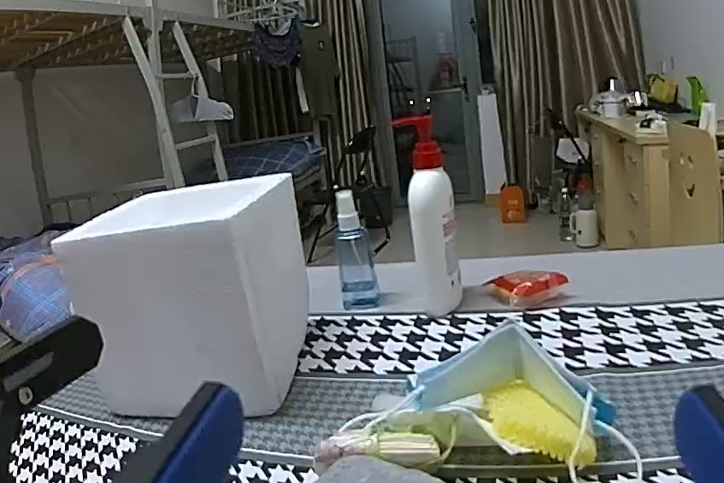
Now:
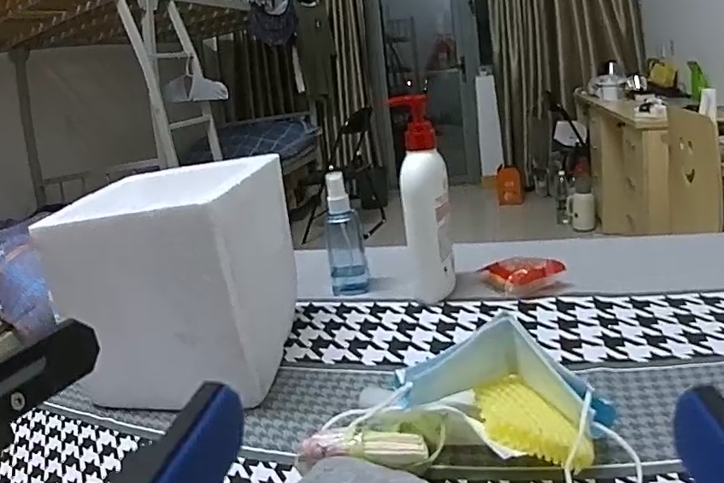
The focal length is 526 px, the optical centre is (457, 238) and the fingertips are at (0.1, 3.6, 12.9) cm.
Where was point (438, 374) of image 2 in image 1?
[447, 379]
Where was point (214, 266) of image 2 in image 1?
[234, 279]
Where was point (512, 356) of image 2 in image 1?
[518, 362]
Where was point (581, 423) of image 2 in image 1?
[584, 422]
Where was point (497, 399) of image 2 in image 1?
[505, 401]
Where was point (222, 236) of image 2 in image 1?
[242, 251]
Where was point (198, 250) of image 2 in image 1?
[218, 265]
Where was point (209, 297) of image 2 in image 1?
[229, 309]
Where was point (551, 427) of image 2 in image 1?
[556, 426]
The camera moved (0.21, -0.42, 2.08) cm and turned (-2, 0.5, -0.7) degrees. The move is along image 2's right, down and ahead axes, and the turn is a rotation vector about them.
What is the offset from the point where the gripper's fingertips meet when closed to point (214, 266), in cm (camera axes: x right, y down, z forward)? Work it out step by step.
Match in image 1: (234, 279)
Lens distortion: too large to triangulate
Estimated depth ≈ 31.7 cm
Right of the camera ≈ -15.9 cm
Down from the camera ≈ 1.8 cm
Offset = (right, down, depth) − fingertips = (-15.9, 1.8, 31.7) − (0.1, 3.6, 12.9) = (-16.0, -1.8, 18.8) cm
Would closing now pinch that exact spot? no
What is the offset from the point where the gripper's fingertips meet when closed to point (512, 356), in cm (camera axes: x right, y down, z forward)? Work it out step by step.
Match in image 1: (518, 362)
Lens distortion: small
Without the rotation = (518, 362) rotated by (2, -0.5, 0.7) degrees = (512, 343)
Parallax in y = 343 − 356 = -13 px
Pixels from centre = 343 − 238 = 105 px
Depth = (focal length × move down − pixels from centre × move ahead) / parallax = (526 × (-0.42) − 105 × 2.08) / (-13) = (-220.92 − 218.4) / (-13) = -439.32 / (-13) = 33.8 cm
Right of the camera ≈ 3.6 cm
Down from the camera ≈ 7.8 cm
Offset = (right, down, depth) − fingertips = (3.6, 7.8, 33.8) − (0.1, 3.6, 12.9) = (3.5, 4.2, 20.9) cm
Would closing now pinch that exact spot? no
